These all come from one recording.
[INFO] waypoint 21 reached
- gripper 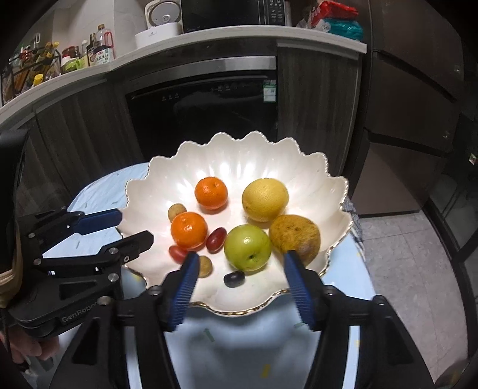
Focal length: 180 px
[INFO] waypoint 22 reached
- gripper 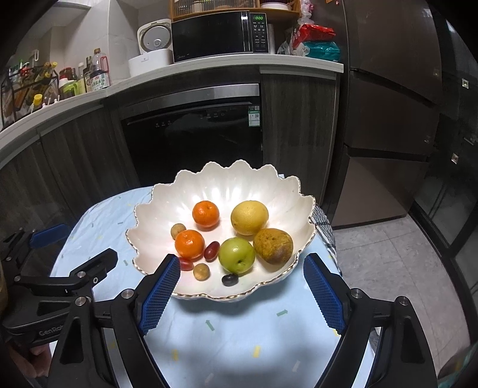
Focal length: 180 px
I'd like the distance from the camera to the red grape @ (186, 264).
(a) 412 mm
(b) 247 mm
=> (b) 247 mm
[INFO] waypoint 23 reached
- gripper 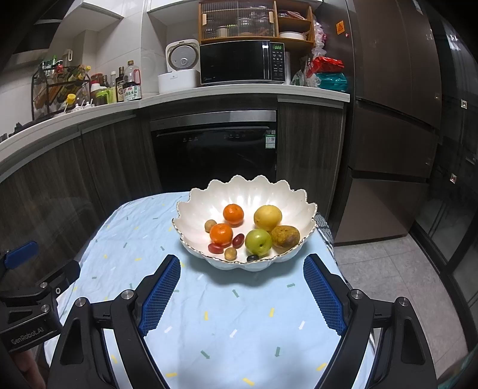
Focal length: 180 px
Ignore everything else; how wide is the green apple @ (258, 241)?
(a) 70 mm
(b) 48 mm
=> (b) 48 mm
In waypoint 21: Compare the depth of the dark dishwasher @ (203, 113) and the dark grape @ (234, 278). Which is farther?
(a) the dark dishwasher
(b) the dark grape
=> (a) the dark dishwasher
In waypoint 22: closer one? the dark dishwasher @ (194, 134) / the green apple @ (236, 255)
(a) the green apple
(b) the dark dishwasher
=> (a) the green apple
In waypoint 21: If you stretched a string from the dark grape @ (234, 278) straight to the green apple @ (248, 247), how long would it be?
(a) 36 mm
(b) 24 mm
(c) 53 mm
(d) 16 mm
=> (a) 36 mm
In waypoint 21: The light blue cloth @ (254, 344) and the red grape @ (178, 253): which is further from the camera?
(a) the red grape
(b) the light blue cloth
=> (a) the red grape
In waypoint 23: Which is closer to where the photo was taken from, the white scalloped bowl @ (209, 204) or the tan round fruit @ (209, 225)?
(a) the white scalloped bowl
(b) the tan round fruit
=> (b) the tan round fruit
